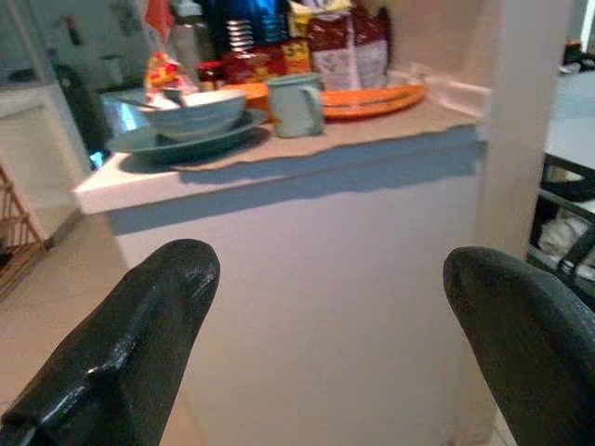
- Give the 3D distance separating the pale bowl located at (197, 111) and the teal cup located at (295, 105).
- ~13.7 centimeters.
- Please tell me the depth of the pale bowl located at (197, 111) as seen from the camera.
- ~51.1 centimeters.
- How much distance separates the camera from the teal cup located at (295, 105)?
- ~54.6 centimeters.
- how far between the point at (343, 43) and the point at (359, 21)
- ~5.1 centimeters.
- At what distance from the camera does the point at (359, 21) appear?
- ~78.3 centimeters.
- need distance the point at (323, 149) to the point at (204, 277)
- ~43.1 centimeters.
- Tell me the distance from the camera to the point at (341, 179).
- ~55.9 centimeters.
